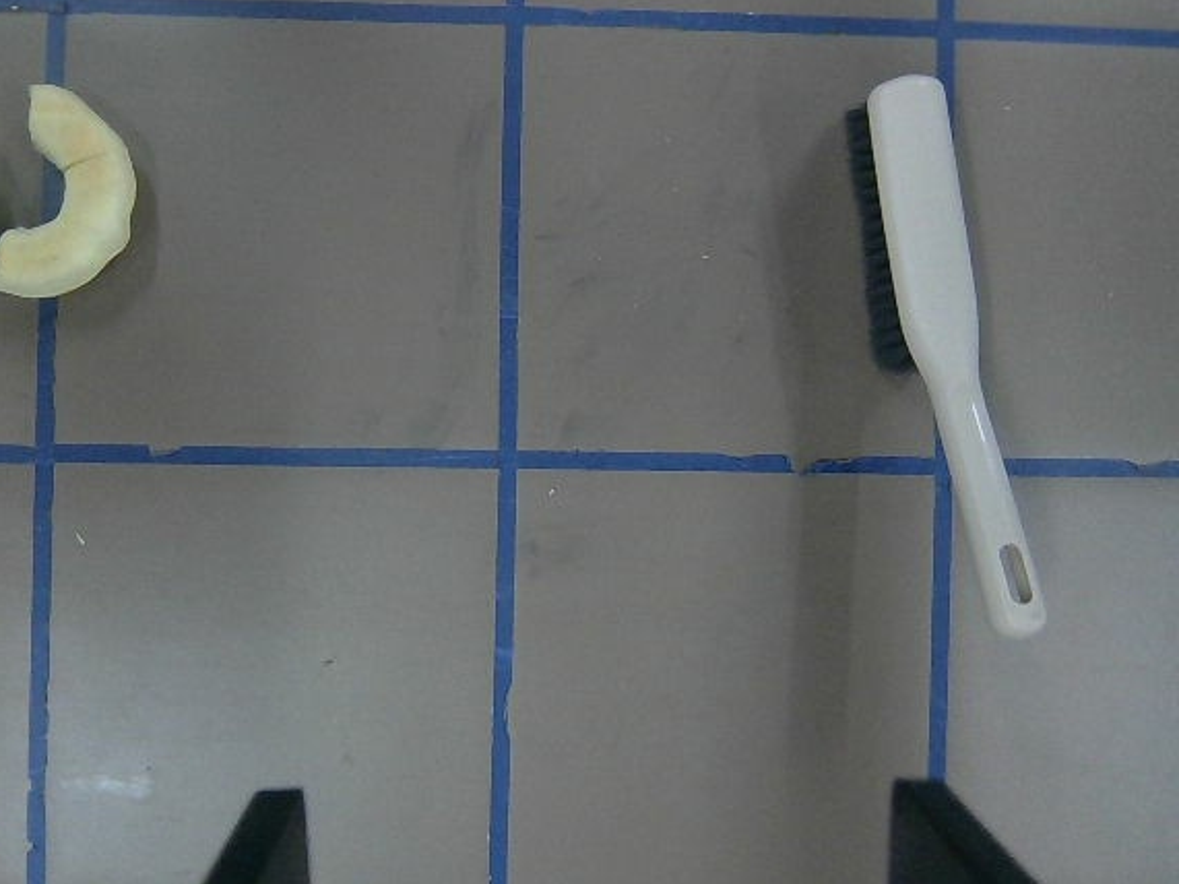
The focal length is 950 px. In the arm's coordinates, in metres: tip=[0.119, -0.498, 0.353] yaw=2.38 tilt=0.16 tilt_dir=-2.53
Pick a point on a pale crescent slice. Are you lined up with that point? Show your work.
Pale crescent slice: at (102, 195)
Where the gripper would land: (529, 607)
Offset right in the picture: about -0.214 m
Offset up in the picture: about 0.213 m
Picture right, in the arm's axes = (cos(yaw), sin(yaw)) = (cos(2.38), sin(2.38)) = (-0.724, 0.690)
Picture up, in the arm's axes = (-sin(yaw), cos(yaw)) = (-0.690, -0.724)
Move = offset right * picture right + offset up * picture up = -0.214 * (-0.724, 0.690) + 0.213 * (-0.690, -0.724) = (0.008, -0.302) m
Target = tip + move = (0.119, -0.498) + (0.008, -0.302) = (0.127, -0.800) m
Length of the move = sqrt(0.008^2 + (-0.302)^2) = 0.302 m
Lined up (within 0.02 m)? 0.302 >= 0.02, so no
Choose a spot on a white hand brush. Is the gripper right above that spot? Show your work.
White hand brush: at (942, 317)
Where the gripper would land: (529, 607)
Offset right in the picture: about 0.201 m
Offset up in the picture: about 0.142 m
Picture right, in the arm's axes = (cos(yaw), sin(yaw)) = (cos(2.38), sin(2.38)) = (-0.724, 0.690)
Picture up, in the arm's axes = (-sin(yaw), cos(yaw)) = (-0.690, -0.724)
Move = offset right * picture right + offset up * picture up = 0.201 * (-0.724, 0.690) + 0.142 * (-0.690, -0.724) = (-0.244, 0.036) m
Target = tip + move = (0.119, -0.498) + (-0.244, 0.036) = (-0.125, -0.462) m
Length of the move = sqrt((-0.244)^2 + 0.036^2) = 0.247 m
Lined up (within 0.02 m)? 0.247 >= 0.02, so no
